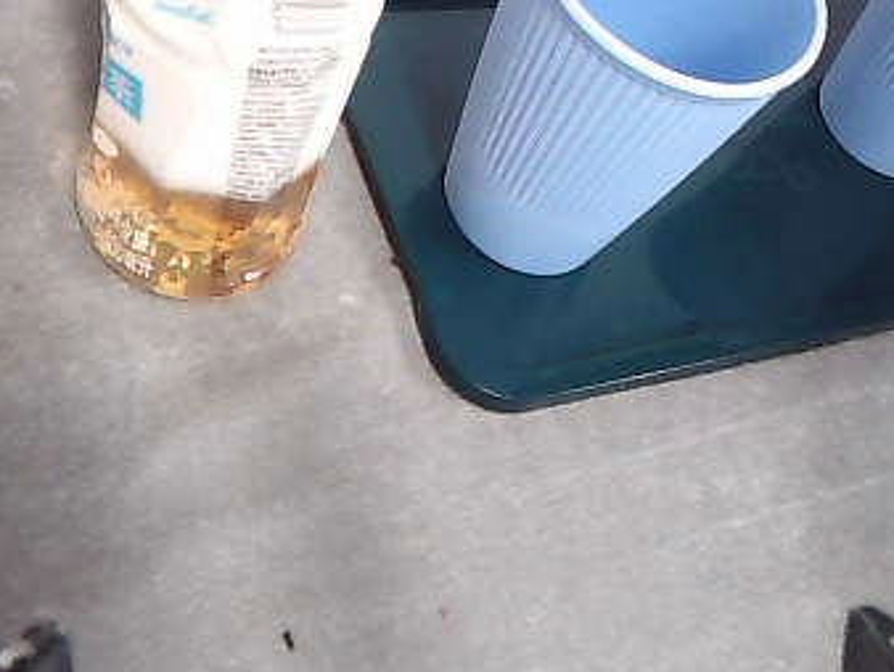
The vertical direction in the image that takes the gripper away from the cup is down.
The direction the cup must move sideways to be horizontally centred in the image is left.
